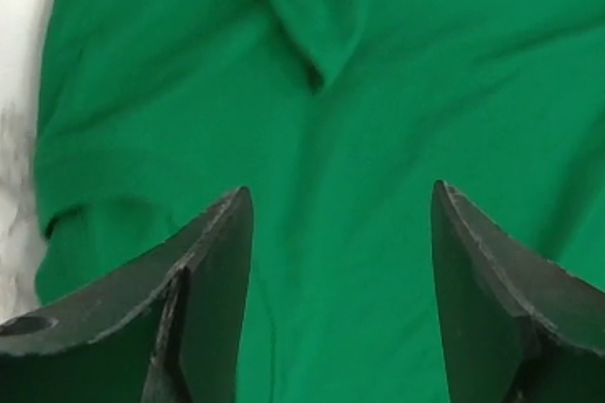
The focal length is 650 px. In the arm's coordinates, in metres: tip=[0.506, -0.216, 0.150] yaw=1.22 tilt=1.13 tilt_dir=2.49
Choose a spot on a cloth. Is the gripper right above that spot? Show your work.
Cloth: pixel (330, 42)
Spot straight below the gripper: (165, 216)
Gap right in the picture ≈ 0.071 m
Gap up in the picture ≈ 0.080 m
Picture right, in the arm's axes = (cos(yaw), sin(yaw)) = (cos(1.22), sin(1.22)) = (0.344, 0.939)
Picture up, in the arm's axes = (-sin(yaw), cos(yaw)) = (-0.939, 0.344)
Move = gap right × picture right + gap up × picture up = 0.071 × (0.344, 0.939) + 0.080 × (-0.939, 0.344) = (-0.051, 0.094) m
New position = tip + move = (0.506, -0.216) + (-0.051, 0.094) = (0.455, -0.122) m
Length of the move = √((-0.051)² + 0.094²) = 0.107 m
Lined up (within 0.02 m)? 0.107 ≥ 0.02, so no
